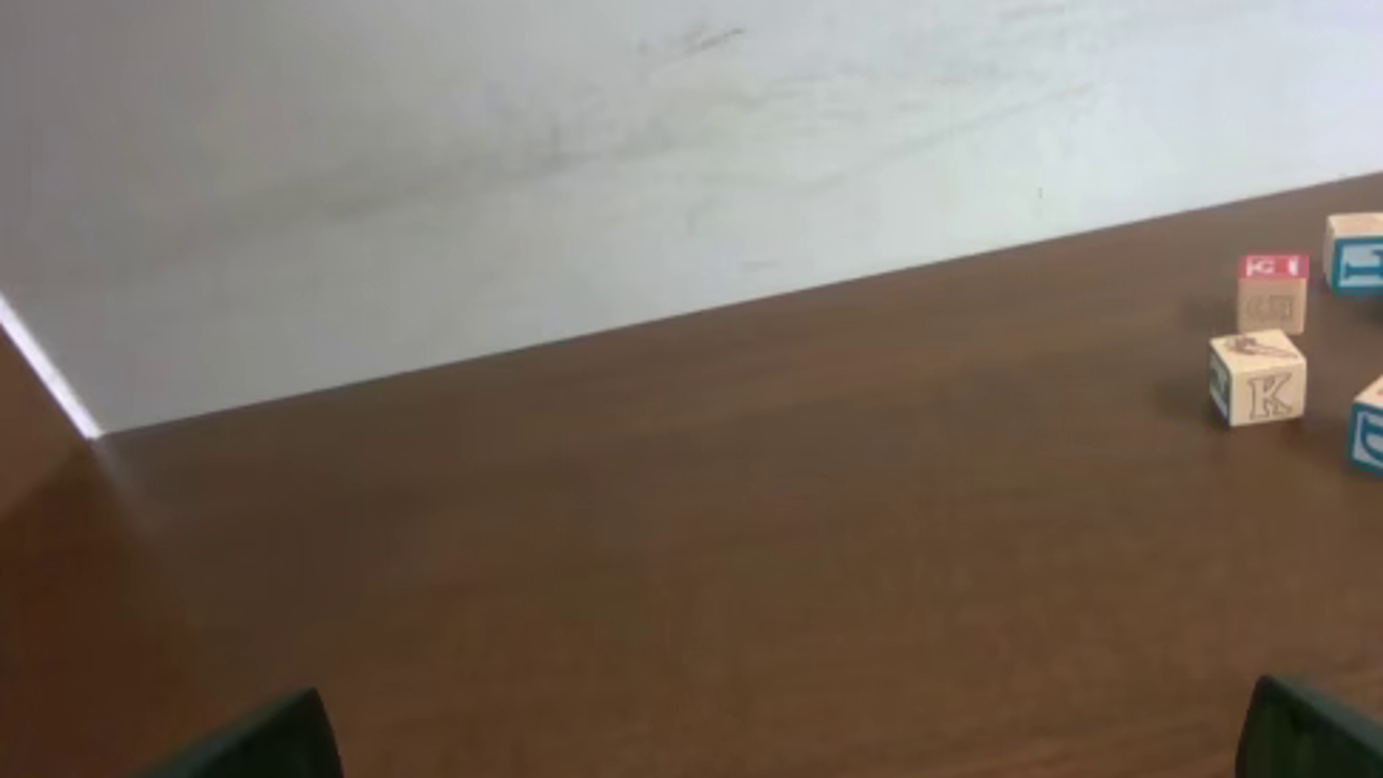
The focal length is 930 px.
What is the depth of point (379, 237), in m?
0.614
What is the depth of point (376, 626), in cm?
41.5
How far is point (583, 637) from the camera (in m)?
0.378
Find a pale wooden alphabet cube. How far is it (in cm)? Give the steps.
Position in the image: (1256, 362)
Edge pixels: (1258, 333), (1258, 421)
Apparent span = 421 - 333 = 88 px
Real span: about 3.8 cm
Depth = focal length * real span / apparent span = 930 * 3.8 / 88 = 40.2 cm
